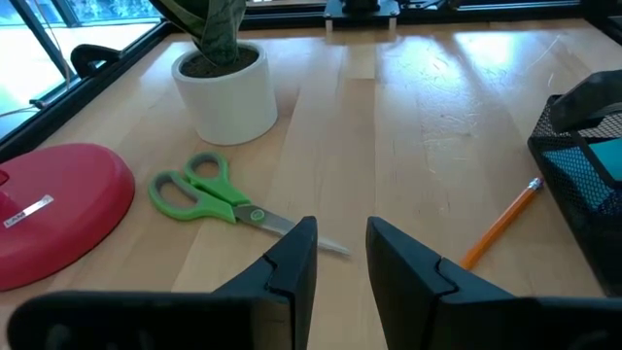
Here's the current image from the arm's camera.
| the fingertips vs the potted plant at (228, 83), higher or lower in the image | lower |
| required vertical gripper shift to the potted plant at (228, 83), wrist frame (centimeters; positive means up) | 4 |
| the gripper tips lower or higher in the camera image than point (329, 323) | higher |
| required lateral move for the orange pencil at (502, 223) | right |
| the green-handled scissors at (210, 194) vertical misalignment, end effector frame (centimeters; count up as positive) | -6 |
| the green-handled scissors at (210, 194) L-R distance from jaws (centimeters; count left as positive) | 10 |
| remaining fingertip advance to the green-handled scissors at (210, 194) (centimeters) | 16 |
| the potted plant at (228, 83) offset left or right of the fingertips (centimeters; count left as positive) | 9 |
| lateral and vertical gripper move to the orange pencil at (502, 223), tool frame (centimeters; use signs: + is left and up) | [-13, -6] |
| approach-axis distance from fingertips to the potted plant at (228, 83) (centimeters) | 20 |
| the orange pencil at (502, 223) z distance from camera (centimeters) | 23 |
